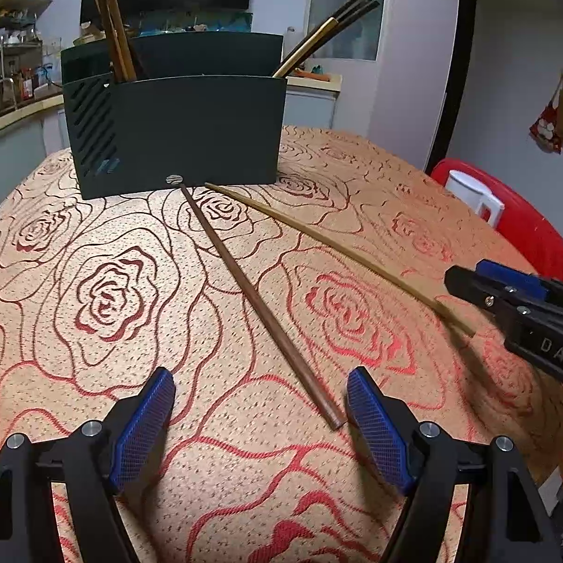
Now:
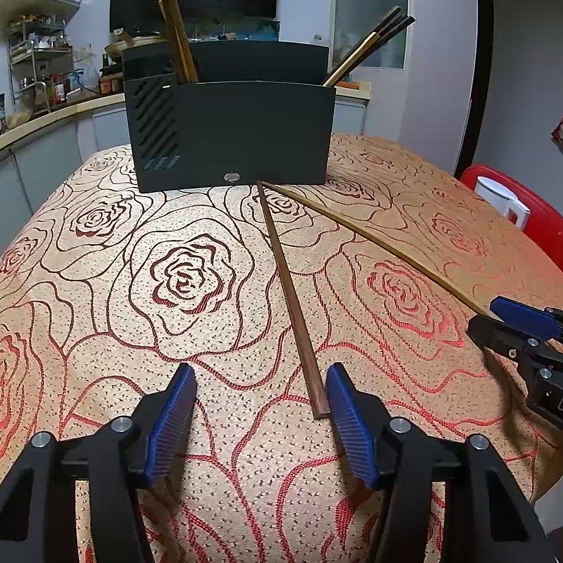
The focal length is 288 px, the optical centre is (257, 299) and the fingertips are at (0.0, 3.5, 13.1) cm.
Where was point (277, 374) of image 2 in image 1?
[191, 412]
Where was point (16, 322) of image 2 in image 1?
out of view
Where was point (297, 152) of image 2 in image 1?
[243, 150]
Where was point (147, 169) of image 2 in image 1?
[87, 175]
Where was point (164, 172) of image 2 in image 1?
[104, 177]
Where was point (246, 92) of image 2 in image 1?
[187, 87]
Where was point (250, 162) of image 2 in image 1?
[193, 163]
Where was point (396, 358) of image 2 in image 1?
[330, 392]
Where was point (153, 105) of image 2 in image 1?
[91, 107]
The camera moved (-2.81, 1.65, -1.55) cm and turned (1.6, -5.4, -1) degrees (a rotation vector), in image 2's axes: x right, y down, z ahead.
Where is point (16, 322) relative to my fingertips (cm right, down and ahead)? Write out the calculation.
In image 1: out of view, so can't triangulate
Depth by eye ≈ 14.5 cm
Right of the camera ≈ -16.5 cm
Down from the camera ≈ 1.6 cm
Offset = (right, down, depth) - fingertips = (-16.5, 1.6, 14.5) - (0.0, 3.5, 13.1) = (-16.5, -1.9, 1.4) cm
Between the fingers? no
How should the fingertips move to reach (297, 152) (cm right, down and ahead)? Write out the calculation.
In image 1: (243, 150)
Lens distortion: too large to triangulate
Depth by eye ≈ 26.8 cm
Right of the camera ≈ 4.1 cm
Down from the camera ≈ -15.2 cm
Offset = (right, down, depth) - fingertips = (4.1, -15.2, 26.8) - (0.0, 3.5, 13.1) = (4.1, -18.7, 13.7) cm
Between the fingers? no
